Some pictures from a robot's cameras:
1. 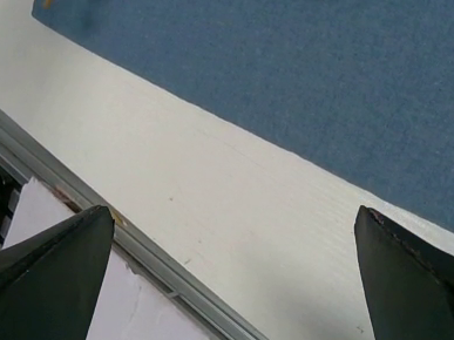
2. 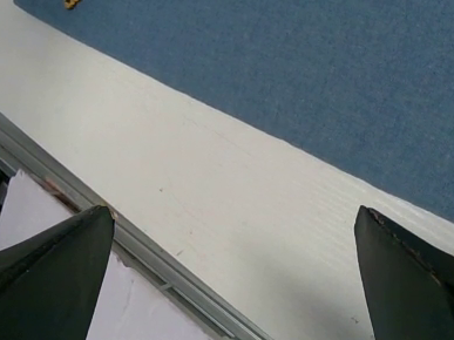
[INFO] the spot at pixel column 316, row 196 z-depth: 26 cm.
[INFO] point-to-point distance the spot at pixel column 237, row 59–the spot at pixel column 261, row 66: 2 cm.
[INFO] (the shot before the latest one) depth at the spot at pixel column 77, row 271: 12 cm.
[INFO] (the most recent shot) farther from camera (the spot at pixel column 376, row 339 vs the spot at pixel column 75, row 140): The spot at pixel column 75, row 140.
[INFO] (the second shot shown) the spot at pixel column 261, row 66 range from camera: 28 cm.
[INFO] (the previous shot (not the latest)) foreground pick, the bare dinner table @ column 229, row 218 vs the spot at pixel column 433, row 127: The spot at pixel column 433, row 127.
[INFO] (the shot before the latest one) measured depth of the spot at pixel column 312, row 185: 27 cm.
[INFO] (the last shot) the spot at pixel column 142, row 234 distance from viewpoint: 34 cm.
